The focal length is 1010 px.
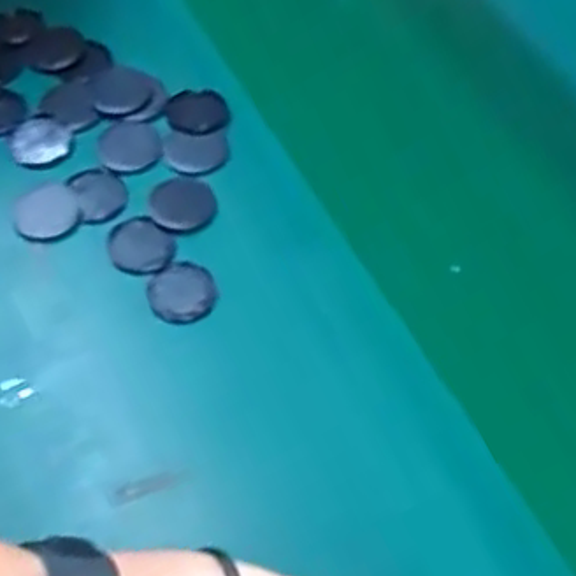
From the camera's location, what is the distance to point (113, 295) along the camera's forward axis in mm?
726

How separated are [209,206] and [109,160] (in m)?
0.092

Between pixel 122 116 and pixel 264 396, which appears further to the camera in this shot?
pixel 122 116

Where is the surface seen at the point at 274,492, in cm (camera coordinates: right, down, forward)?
(-0.9, 13.3, 65.1)

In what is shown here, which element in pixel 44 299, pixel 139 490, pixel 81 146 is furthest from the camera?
pixel 81 146

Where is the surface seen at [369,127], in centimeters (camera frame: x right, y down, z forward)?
(16.8, -33.2, 212.7)

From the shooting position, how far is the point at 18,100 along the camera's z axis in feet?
2.740

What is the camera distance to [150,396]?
26.68 inches

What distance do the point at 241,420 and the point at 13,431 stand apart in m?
0.153

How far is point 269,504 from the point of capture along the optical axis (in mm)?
649

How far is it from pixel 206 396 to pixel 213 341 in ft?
0.143

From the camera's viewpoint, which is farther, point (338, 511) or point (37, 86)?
point (37, 86)

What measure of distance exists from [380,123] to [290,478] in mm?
1488

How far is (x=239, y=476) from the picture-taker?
2.136ft

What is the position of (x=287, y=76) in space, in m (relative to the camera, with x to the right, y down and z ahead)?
(-0.003, -0.450, 2.187)

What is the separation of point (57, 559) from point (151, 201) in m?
0.407

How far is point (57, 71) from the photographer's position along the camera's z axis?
847 millimetres

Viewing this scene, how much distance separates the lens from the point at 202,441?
658mm

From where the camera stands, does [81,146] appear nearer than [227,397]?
No

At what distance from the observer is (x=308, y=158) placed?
2.234 metres

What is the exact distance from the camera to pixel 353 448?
65.9cm

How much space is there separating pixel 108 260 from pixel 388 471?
258mm

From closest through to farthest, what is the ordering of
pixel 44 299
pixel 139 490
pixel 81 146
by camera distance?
pixel 139 490 → pixel 44 299 → pixel 81 146
